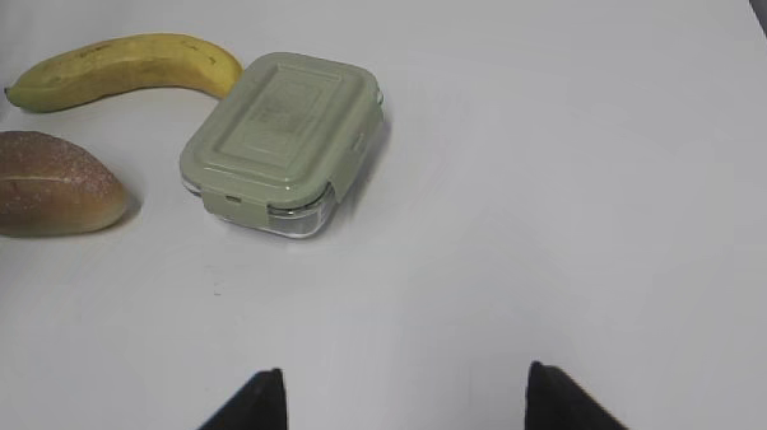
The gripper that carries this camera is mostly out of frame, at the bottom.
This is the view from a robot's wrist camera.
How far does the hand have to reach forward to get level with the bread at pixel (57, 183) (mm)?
296 mm

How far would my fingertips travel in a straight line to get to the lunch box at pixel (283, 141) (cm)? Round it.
32 cm

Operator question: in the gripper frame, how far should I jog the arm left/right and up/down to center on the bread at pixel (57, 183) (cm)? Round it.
21 cm left / 4 cm down

